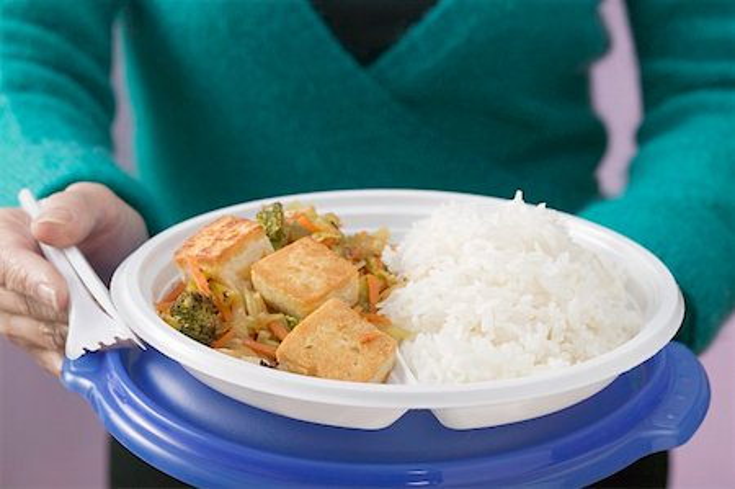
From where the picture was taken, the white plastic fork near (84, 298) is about 24.7 in away.
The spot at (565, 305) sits 24.2 in from the camera.
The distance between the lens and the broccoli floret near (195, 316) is 23.3 in.
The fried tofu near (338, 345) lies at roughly 22.7 in from the camera.
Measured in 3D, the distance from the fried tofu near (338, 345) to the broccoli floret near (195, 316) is 2.5 in.
